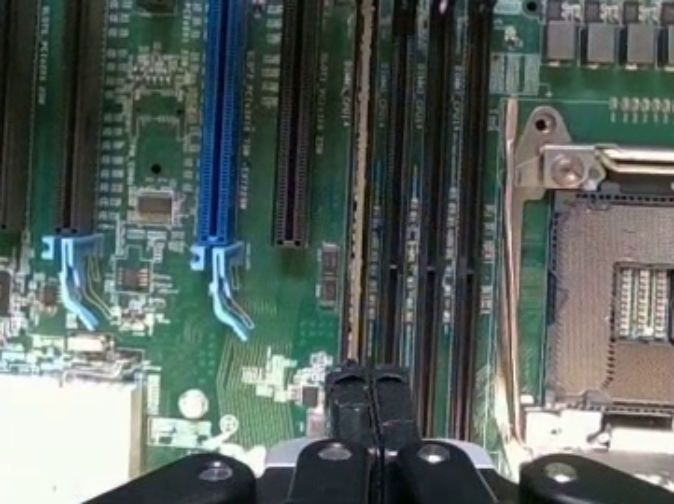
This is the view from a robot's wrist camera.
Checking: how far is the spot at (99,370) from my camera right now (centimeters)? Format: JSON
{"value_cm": 21.1}
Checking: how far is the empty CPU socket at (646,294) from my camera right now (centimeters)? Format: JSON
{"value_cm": 20.1}
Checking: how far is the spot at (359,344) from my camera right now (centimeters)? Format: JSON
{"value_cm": 20.5}
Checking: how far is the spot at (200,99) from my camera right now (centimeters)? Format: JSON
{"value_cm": 20.4}
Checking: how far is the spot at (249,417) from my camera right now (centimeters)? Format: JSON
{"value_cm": 21.0}
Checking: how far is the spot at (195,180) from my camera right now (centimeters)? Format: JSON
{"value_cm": 20.6}
